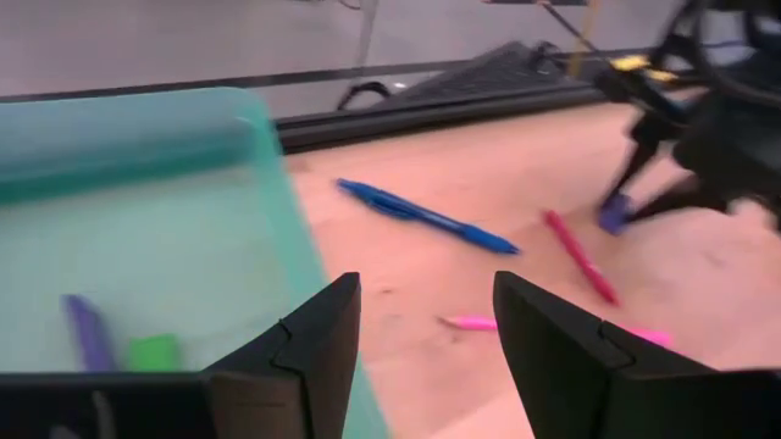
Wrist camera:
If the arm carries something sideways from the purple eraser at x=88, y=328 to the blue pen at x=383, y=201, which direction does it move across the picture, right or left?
right
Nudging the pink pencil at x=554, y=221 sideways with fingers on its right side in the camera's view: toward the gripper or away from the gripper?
toward the gripper
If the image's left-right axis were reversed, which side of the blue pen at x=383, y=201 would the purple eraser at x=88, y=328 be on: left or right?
right
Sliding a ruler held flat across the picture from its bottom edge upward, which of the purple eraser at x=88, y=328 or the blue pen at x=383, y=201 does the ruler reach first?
the purple eraser
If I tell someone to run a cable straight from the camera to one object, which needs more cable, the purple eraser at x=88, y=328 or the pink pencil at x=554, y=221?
the pink pencil
